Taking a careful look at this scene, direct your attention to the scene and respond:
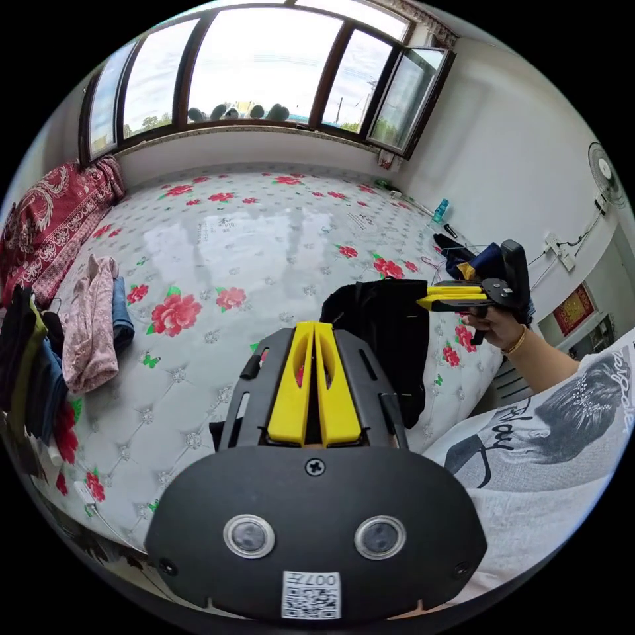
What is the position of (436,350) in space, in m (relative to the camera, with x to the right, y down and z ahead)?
(0.360, 0.083, 0.504)

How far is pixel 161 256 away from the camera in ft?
1.574

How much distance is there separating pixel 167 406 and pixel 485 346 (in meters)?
1.038

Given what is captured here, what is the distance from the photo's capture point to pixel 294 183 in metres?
1.033

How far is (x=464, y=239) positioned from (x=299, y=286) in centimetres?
159.7

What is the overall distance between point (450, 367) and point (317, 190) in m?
1.219

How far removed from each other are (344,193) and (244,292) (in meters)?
1.106

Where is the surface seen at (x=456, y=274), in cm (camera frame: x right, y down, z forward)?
(69.7, -24.9, 78.4)

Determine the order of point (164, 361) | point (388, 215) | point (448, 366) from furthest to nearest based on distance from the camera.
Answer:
point (388, 215), point (448, 366), point (164, 361)

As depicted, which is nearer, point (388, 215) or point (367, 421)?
point (367, 421)

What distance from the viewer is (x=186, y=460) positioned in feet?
0.768

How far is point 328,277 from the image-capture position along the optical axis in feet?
1.862

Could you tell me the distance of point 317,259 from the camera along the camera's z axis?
1.990 ft

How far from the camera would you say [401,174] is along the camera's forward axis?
1.488m

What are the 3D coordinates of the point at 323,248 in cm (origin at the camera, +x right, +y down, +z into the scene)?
(1.4, -27.4, 65.4)

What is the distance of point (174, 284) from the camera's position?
433mm

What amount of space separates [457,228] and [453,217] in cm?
10.3

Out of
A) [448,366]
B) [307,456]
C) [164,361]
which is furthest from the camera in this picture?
[448,366]

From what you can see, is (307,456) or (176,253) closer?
(307,456)

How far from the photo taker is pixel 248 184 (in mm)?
910

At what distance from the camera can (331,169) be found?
1.375 meters

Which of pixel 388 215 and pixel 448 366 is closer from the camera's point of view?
pixel 448 366
